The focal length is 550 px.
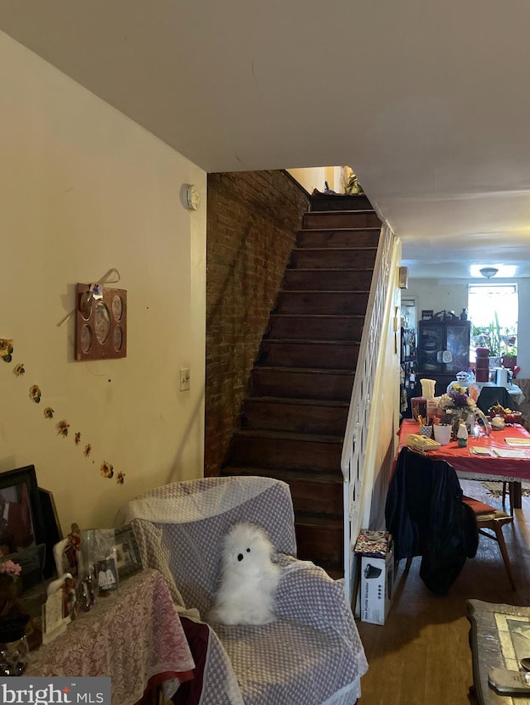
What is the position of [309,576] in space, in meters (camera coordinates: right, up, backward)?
(0.19, -0.93, -2.29)

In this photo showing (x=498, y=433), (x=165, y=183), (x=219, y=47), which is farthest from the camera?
(x=498, y=433)

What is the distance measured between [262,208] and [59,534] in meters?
3.09

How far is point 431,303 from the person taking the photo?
373 inches

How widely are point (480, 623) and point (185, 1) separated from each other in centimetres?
232

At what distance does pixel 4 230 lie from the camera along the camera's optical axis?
1.71 meters

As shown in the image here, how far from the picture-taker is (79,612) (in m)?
1.64

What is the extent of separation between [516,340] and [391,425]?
493 cm

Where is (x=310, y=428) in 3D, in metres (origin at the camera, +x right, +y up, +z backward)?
(0.32, -0.54, -3.93)

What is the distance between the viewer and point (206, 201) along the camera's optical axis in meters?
3.22

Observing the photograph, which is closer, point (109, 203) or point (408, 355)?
point (109, 203)

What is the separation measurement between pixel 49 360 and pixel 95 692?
1037 millimetres

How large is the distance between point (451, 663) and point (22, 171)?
286 cm

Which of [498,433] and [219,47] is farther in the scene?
[498,433]

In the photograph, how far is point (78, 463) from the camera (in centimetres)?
210

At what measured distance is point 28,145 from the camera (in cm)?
181

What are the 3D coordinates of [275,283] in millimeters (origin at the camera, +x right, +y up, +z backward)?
(91, 589, -4712)

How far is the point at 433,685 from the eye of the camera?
252 cm

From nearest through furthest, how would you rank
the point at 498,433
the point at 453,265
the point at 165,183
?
the point at 165,183
the point at 498,433
the point at 453,265

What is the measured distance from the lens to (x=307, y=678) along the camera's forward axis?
192 cm

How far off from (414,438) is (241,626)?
223cm

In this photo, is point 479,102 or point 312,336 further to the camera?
point 312,336

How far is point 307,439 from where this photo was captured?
12.2ft
